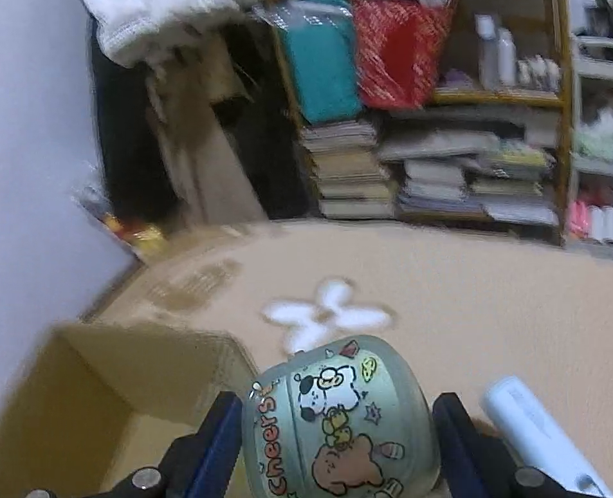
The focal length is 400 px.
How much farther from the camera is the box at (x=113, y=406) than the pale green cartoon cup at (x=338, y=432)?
16.2 centimeters
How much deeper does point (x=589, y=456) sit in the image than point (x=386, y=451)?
8.3 centimeters
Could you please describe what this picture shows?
A gripper holds a pale green item decorated with cartoon stickers above a beige surface with a white flower design, beside an open box, with cluttered shelves and hanging clothes behind.
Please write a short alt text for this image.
A gripper holding a pale green, cartoon-decorated object in a cluttered room.
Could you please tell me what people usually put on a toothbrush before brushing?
Toothpaste
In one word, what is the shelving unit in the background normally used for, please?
Storage
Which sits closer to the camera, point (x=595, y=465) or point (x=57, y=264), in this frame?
point (x=595, y=465)
